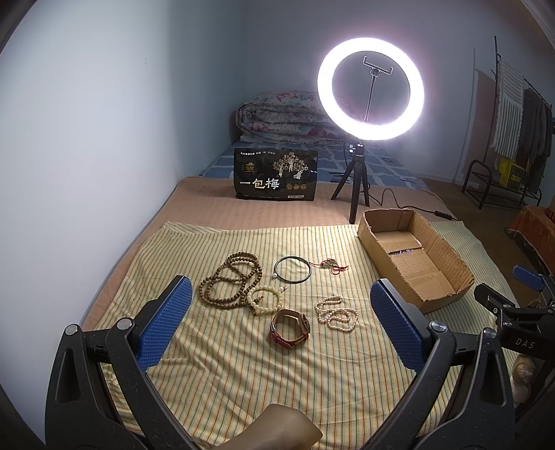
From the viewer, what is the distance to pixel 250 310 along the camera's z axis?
330 mm

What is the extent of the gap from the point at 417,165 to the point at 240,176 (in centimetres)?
186.0

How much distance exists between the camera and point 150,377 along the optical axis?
21.0 cm

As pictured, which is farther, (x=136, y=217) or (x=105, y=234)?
(x=136, y=217)

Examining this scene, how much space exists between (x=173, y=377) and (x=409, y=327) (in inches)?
11.88

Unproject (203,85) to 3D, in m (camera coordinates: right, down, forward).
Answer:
(-0.309, -0.574, 0.725)

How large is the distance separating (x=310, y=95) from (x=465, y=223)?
1387 mm

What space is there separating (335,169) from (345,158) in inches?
7.32

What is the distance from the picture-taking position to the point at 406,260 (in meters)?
0.410

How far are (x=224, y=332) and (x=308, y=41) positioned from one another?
171.0 cm

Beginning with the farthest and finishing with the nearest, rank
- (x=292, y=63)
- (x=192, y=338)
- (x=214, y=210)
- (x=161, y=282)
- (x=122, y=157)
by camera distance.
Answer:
(x=292, y=63) → (x=214, y=210) → (x=122, y=157) → (x=161, y=282) → (x=192, y=338)

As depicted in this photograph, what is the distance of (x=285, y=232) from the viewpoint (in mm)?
498

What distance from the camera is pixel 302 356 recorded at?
263 mm

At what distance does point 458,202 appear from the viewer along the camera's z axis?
4.516ft

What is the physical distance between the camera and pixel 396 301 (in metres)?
0.080

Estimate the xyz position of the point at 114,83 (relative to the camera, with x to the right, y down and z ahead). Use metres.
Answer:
(-0.356, -0.303, 0.293)

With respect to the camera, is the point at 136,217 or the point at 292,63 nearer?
the point at 136,217

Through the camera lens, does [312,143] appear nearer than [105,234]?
No

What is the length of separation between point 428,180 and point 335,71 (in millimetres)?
1870

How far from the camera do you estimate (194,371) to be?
0.233 metres

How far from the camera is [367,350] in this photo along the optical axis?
26.1 cm

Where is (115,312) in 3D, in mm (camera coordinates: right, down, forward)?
(-288, 159, 282)

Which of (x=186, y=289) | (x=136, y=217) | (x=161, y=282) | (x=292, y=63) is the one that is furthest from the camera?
(x=292, y=63)
